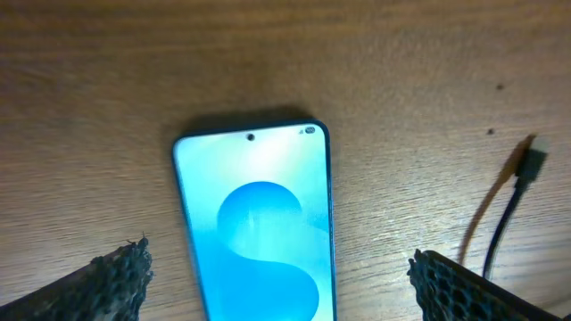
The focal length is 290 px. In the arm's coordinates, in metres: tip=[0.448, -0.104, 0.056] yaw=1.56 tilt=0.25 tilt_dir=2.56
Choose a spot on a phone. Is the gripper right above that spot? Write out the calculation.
Phone: pixel (254, 170)
Spot straight below the gripper: (269, 203)
Gap right in the image ~ -0.007 m
Gap up in the image ~ 0.018 m
Image right, in the arm's axes = (cos(yaw), sin(yaw)) = (cos(1.56), sin(1.56)) = (0.011, 1.000)
Image up, in the arm's axes = (-sin(yaw), cos(yaw)) = (-1.000, 0.011)
Move = gap right * image right + gap up * image up = -0.007 * (0.011, 1.000) + 0.018 * (-1.000, 0.011) = (-0.018, -0.007) m
New position = tip + move = (0.448, -0.104) + (-0.018, -0.007) = (0.430, -0.111) m
Distance to move = sqrt((-0.018)**2 + (-0.007)**2) = 0.019 m
Lined up (within 0.02 m)? 0.019 < 0.02, so yes
